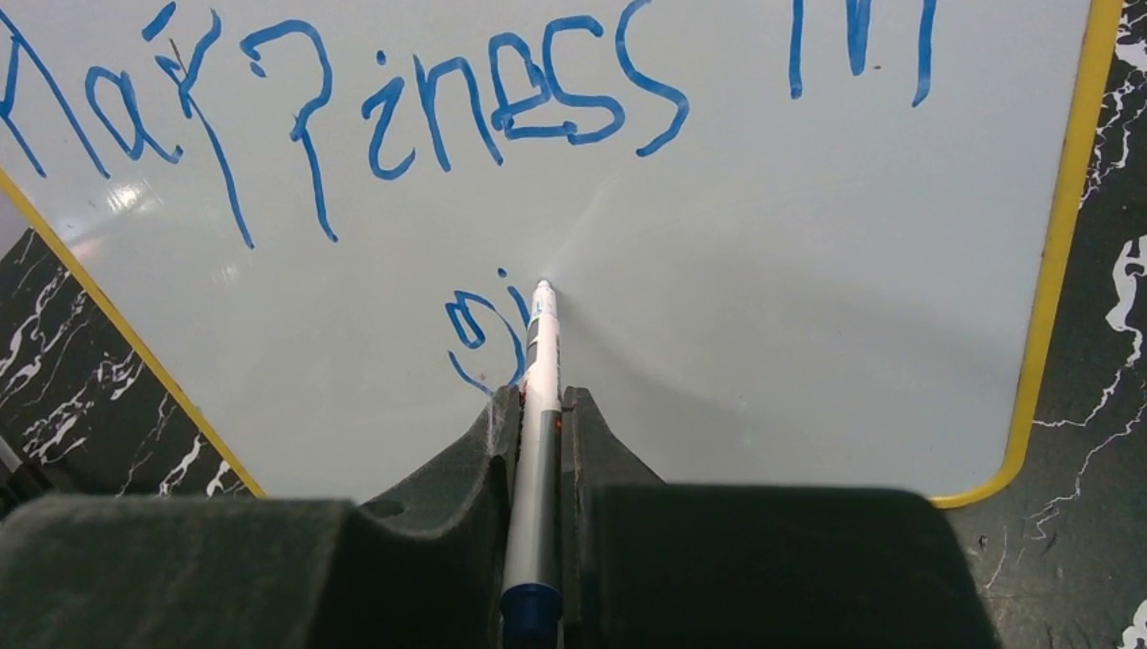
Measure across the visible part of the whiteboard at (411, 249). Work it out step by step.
True size ~ 34.0 cm
Edge pixels: (60, 249), (1043, 249)
Apparent size = 1043 - 60 = 983 px
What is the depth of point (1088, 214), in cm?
27.3
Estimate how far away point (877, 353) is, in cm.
19.1
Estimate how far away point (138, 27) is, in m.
0.175
